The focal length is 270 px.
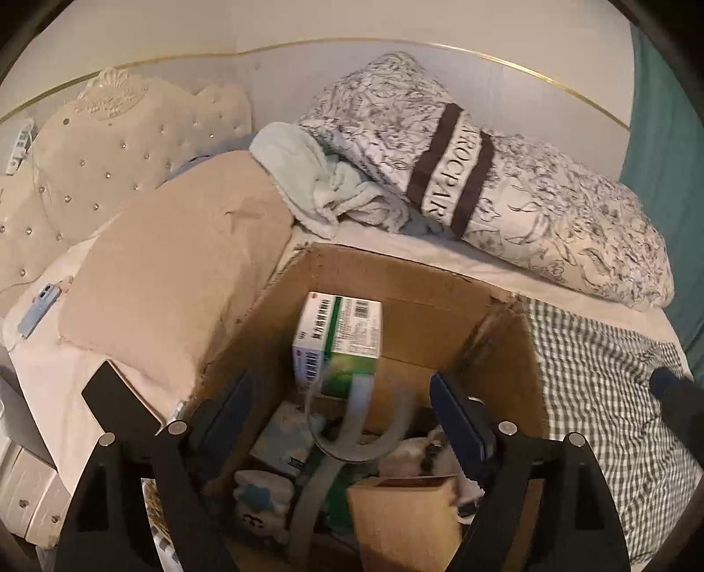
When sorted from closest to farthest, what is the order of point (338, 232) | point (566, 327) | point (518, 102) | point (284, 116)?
point (566, 327) < point (338, 232) < point (518, 102) < point (284, 116)

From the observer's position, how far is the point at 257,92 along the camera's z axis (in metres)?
1.03

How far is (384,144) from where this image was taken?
454 mm

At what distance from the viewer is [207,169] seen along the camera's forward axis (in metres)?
0.51

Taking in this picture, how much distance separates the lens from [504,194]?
1.335ft

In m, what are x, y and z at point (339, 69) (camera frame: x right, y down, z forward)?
(-0.010, -1.032, 0.875)

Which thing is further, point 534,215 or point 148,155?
point 148,155

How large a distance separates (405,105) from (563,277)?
527mm

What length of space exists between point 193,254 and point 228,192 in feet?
0.54

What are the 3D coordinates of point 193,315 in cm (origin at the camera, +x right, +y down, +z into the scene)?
(-21.4, 2.0, 35.0)

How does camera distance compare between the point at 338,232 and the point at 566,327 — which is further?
the point at 338,232

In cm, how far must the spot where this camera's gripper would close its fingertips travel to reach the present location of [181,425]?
8.1

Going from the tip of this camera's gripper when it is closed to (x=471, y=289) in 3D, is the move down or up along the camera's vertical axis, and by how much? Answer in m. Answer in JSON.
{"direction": "up", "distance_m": 0.046}

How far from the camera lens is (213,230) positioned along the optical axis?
0.44 meters

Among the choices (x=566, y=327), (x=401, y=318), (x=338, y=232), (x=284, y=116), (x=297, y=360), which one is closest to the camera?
(x=297, y=360)

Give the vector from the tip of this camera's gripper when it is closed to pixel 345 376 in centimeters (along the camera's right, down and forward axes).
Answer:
(0.4, 3.4, 11.1)

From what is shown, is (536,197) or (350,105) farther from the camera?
(350,105)

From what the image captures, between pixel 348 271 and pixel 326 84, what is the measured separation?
1.18m

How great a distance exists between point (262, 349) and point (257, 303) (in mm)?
39

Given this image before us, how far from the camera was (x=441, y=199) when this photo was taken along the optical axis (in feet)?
1.46

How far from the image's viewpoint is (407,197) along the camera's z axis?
461 millimetres

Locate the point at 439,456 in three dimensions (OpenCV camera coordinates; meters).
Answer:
(0.072, 0.114, 0.166)

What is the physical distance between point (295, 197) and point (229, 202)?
13.5 centimetres

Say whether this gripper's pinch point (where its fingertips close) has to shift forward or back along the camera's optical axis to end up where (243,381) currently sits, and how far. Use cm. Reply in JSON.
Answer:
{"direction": "back", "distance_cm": 3.8}

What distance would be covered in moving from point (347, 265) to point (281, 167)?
1.249ft

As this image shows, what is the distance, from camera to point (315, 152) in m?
0.52

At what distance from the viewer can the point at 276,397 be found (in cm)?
24.9
